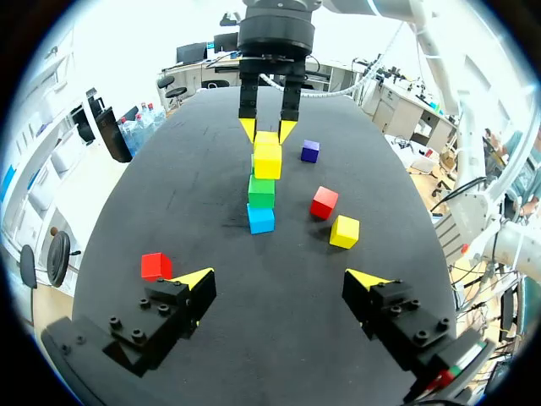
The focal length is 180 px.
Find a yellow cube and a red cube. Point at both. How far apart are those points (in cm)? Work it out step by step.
Yellow cube: at (344, 232), depth ≈ 21.0 cm
Red cube: at (324, 202), depth ≈ 23.6 cm
Difference in the image plane ≈ 4.3 cm
Depth difference = 23.6 - 21.0 = 2.6 cm
Straight-line distance = √(difference in the image plane² + depth difference²) = √(4.3² + 2.6²) = 5.0 cm
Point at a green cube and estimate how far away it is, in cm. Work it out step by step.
Pixel: (259, 188)
Opposite edges: (261, 179), (261, 207)
Size in pixels = 207 - 179 = 28 px
Real size ≈ 3.3 cm
Depth = focal length · real size / size in pixels = 180 · 3.3 / 28 = 21.2 cm
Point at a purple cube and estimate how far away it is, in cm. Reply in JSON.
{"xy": [310, 147], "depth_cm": 31.0}
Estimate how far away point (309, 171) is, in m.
0.32
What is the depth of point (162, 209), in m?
0.24
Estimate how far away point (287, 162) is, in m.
0.33
